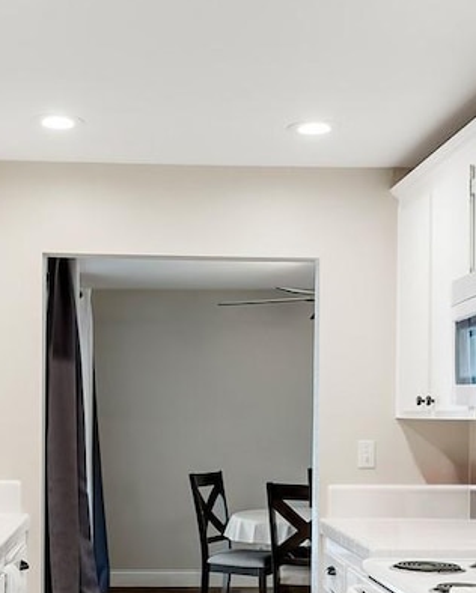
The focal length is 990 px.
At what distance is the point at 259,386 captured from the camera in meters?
7.96

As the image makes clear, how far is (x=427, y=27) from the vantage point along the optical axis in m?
2.89

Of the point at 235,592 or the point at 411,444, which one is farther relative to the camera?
the point at 235,592

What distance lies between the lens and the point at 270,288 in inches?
308

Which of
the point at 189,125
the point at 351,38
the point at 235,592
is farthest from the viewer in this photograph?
the point at 235,592

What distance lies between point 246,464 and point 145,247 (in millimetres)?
3916

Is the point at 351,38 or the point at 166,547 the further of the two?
the point at 166,547

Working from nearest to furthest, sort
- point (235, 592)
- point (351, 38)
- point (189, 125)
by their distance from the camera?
1. point (351, 38)
2. point (189, 125)
3. point (235, 592)

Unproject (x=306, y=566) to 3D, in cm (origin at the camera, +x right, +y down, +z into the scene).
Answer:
(41, 159, 574)

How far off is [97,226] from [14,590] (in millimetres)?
1637

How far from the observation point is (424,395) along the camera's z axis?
12.9ft

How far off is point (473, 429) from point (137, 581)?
415 cm

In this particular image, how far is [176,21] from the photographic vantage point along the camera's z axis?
9.26ft

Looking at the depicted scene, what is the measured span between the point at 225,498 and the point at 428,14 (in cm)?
522

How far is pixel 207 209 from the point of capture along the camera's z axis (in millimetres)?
4344

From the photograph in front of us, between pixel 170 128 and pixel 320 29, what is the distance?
3.39 feet

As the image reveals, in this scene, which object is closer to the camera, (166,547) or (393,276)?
(393,276)

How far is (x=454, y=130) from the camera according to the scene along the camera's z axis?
3903mm

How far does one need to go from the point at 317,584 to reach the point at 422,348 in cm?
114

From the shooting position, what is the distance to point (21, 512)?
161 inches

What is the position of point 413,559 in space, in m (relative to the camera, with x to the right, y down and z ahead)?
(0.59, 0.88, 3.29)

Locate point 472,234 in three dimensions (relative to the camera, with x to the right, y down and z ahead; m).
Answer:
(0.80, -0.21, 3.49)

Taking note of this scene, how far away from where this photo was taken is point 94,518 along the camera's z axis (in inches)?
277
